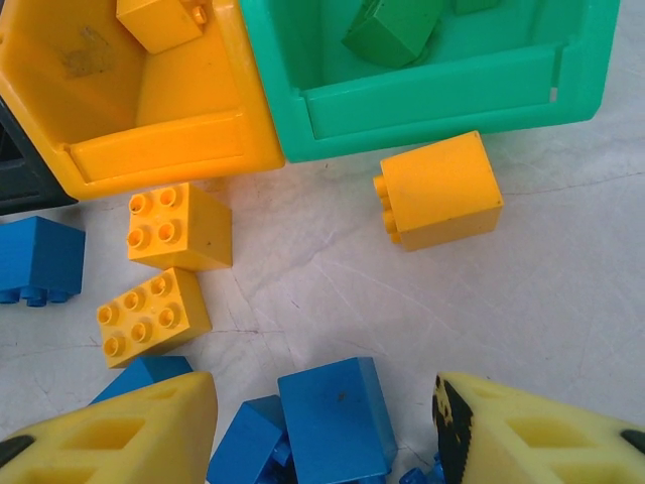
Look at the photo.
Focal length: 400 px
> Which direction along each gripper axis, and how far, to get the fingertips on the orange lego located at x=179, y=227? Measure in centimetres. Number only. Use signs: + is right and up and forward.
-6.2, +0.3, +8.9
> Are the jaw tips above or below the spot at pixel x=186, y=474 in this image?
above
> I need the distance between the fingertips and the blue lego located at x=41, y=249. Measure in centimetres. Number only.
19.3
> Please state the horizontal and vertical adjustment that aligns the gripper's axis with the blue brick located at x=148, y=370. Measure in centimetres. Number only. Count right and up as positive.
-7.3, -4.9
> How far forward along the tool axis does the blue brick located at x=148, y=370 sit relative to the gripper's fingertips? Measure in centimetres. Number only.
5.7
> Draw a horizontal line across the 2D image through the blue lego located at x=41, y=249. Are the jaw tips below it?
yes
